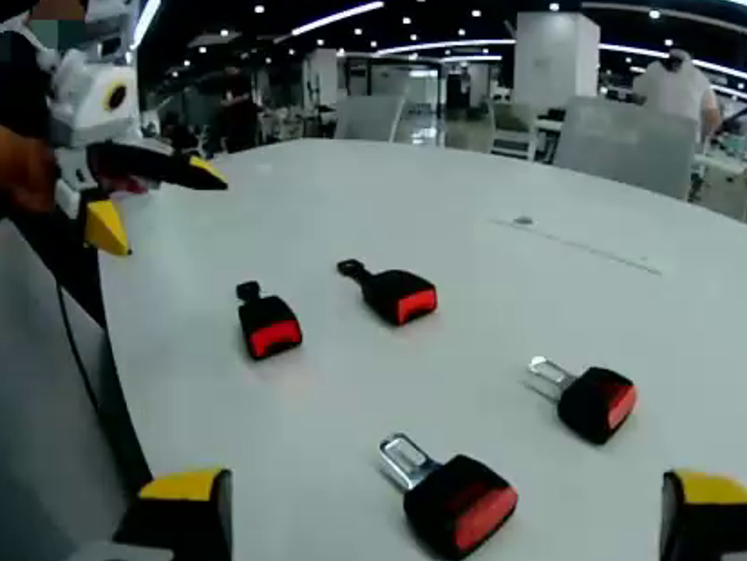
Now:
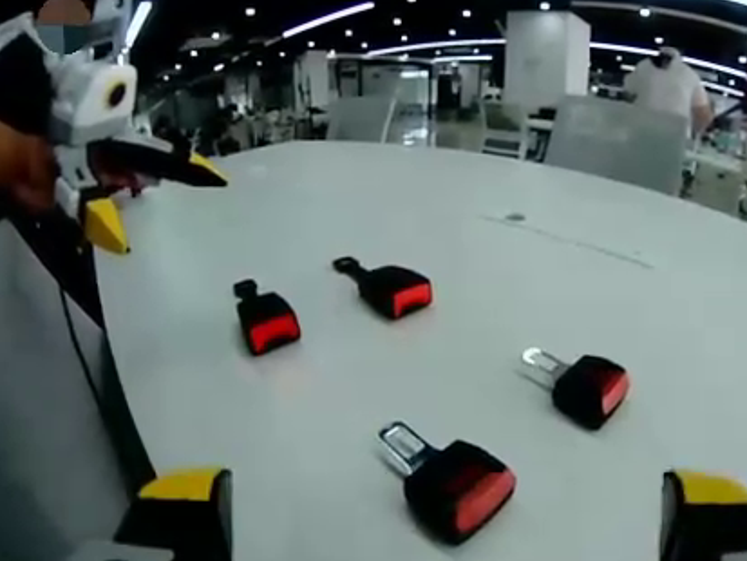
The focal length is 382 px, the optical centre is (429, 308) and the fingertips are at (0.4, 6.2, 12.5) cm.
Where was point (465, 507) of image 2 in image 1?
[466, 525]
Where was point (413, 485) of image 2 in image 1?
[413, 501]
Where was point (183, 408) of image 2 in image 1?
[182, 412]
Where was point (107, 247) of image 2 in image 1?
[108, 249]
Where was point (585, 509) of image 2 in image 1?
[588, 526]
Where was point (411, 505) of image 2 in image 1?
[411, 521]
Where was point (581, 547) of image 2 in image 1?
out of view
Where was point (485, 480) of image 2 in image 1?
[486, 497]
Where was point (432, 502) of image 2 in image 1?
[432, 519]
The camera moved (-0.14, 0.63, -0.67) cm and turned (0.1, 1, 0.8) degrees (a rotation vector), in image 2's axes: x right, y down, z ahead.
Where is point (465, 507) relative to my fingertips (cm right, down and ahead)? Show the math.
Match in image 1: (466, 525)
Lens distortion: too large to triangulate
Estimated depth ≈ 17.1 cm
Right of the camera ≈ 1.8 cm
Down from the camera ≈ 9.9 cm
From the fingertips = (right, down, depth) − fingertips = (1.8, 9.9, 17.1) − (0.4, 6.2, 12.5) = (1.4, 3.7, 4.6) cm
Between the fingers? no
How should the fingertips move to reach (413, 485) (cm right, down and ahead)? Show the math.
Match in image 1: (413, 501)
Lens distortion: too large to triangulate
Estimated depth ≈ 18.6 cm
Right of the camera ≈ -0.8 cm
Down from the camera ≈ 9.4 cm
From the fingertips = (right, down, depth) − fingertips = (-0.8, 9.4, 18.6) − (0.4, 6.2, 12.5) = (-1.2, 3.2, 6.1) cm
Between the fingers? no
